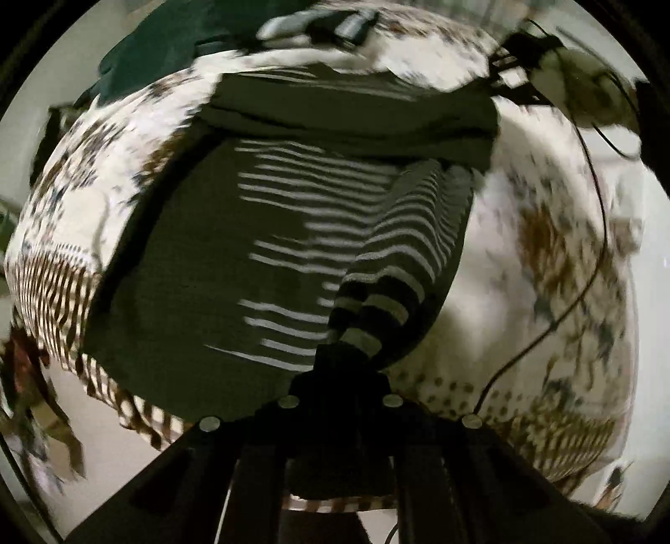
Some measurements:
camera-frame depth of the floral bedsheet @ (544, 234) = 10.9 inches
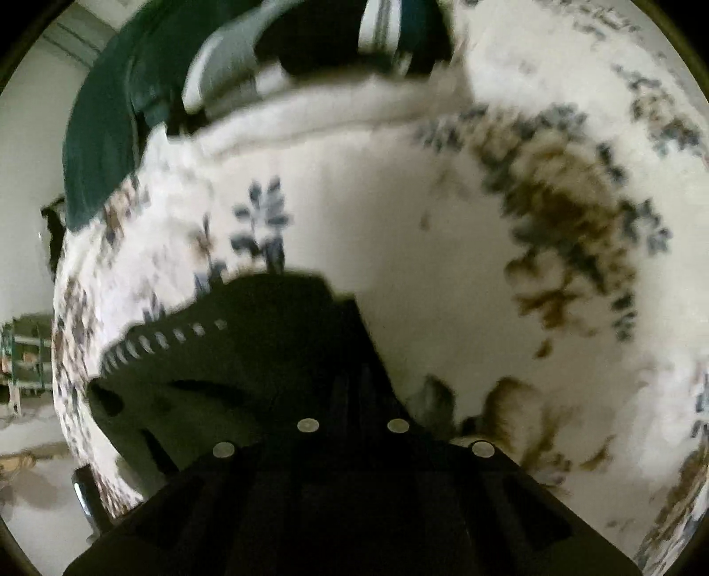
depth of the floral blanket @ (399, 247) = 6.7 inches
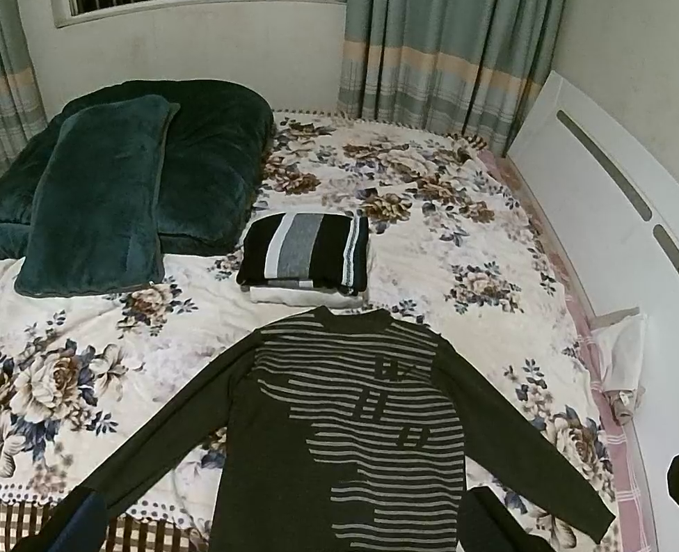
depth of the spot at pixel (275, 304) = 37.0 inches
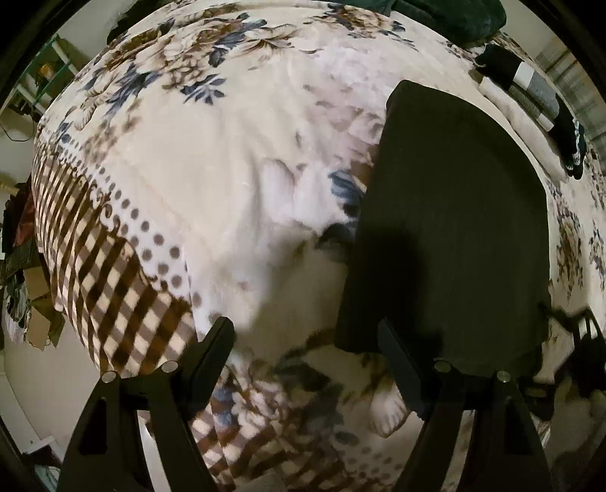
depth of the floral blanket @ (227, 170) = 7.0 inches
